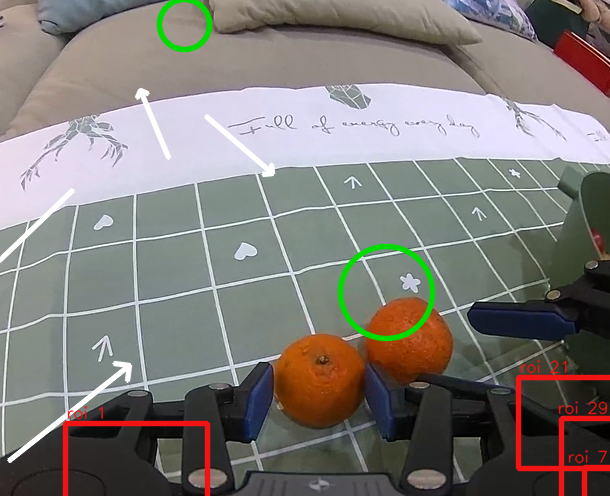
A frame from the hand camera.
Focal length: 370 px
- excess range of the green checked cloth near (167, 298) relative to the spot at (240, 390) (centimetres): 9.4
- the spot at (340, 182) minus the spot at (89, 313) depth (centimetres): 9.5
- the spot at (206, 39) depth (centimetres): 45.6
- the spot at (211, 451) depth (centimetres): 6.8
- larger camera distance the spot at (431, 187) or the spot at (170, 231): spot at (431, 187)
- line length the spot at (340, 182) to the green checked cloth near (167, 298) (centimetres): 15.5
